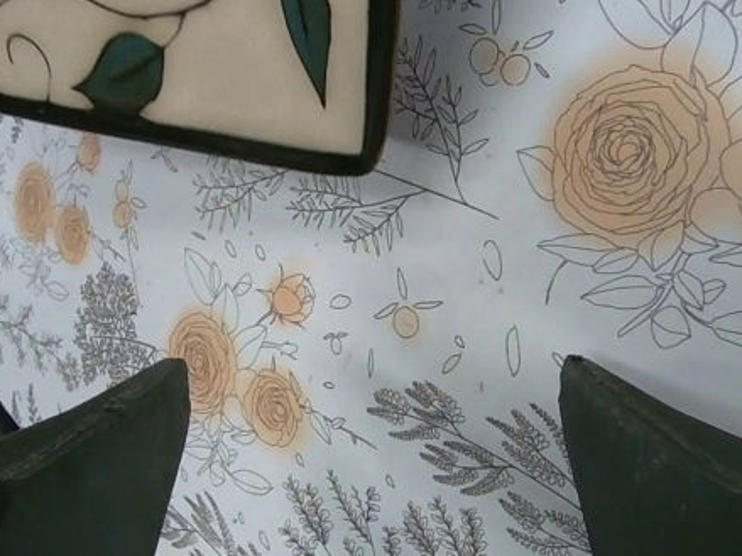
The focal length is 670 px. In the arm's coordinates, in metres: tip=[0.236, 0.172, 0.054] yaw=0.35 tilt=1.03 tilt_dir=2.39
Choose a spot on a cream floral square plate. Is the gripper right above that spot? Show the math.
Cream floral square plate: pixel (190, 10)
Where the gripper would land: (469, 357)
Error right in the picture: about -0.029 m
Error up in the picture: about 0.080 m
Picture right, in the arm's axes = (cos(yaw), sin(yaw)) = (cos(0.35), sin(0.35)) = (0.939, 0.343)
Picture up, in the arm's axes = (-sin(yaw), cos(yaw)) = (-0.343, 0.939)
Move = error right * picture right + error up * picture up = -0.029 * (0.939, 0.343) + 0.080 * (-0.343, 0.939) = (-0.055, 0.065) m
Goal = tip + move = (0.236, 0.172) + (-0.055, 0.065) = (0.181, 0.237) m
Distance to move = sqrt((-0.055)^2 + 0.065^2) = 0.085 m
Lined up (within 0.02 m)? 0.085 >= 0.02, so no
